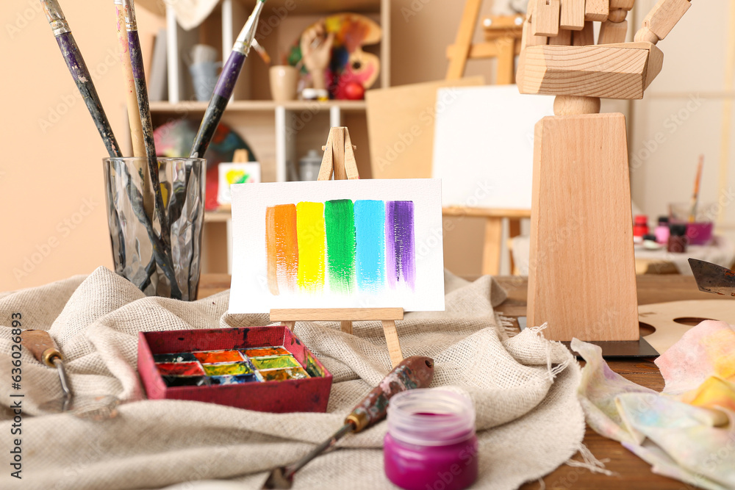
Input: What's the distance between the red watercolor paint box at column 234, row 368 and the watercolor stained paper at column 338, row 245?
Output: 0.116 metres.
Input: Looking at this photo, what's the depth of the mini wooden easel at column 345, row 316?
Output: 0.565 metres.
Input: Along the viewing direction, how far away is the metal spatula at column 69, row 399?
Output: 0.480 metres.
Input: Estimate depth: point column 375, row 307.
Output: 0.567 metres.
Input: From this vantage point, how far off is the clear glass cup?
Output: 0.624 metres.
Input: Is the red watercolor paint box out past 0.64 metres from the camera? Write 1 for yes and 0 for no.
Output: 0
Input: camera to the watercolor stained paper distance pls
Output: 0.575 metres.
